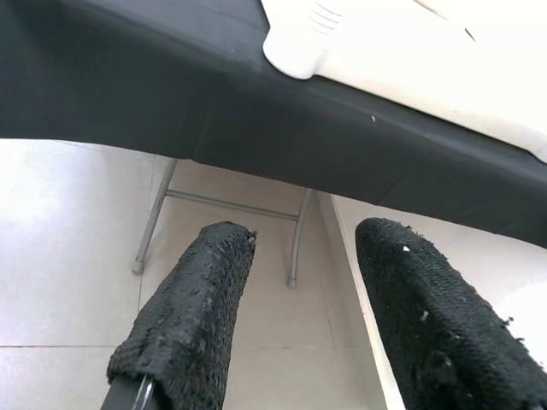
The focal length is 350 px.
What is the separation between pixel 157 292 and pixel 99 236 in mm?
901

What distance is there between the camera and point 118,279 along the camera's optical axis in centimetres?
82.7

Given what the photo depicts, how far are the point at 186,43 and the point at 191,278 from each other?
231 mm

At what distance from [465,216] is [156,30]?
0.41 meters

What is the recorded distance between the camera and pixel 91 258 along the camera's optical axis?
0.82 metres

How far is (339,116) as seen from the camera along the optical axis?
11.81 inches

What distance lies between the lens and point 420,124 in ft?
1.14

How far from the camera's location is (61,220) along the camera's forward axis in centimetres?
83.8

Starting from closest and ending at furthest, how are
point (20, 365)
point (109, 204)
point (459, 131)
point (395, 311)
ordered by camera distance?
point (395, 311), point (459, 131), point (20, 365), point (109, 204)

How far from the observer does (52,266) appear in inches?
30.51

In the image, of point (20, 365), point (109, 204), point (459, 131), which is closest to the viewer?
point (459, 131)

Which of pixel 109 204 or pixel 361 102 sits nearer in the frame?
pixel 361 102

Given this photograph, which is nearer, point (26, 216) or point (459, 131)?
point (459, 131)

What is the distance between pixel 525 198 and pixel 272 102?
0.36 metres

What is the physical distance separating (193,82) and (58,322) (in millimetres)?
694

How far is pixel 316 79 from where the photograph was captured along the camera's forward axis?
29.5 cm

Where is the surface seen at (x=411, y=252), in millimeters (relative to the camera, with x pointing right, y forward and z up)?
(29, 75, -10)

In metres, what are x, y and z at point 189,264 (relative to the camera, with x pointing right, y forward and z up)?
(-0.018, 0.070, -0.012)

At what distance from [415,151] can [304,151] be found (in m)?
0.11

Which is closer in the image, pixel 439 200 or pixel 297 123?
pixel 297 123

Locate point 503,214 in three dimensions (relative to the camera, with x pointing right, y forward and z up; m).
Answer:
(0.297, 0.455, -0.014)

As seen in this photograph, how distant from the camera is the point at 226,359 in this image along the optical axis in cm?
7.4

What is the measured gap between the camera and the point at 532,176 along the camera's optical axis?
0.43 metres
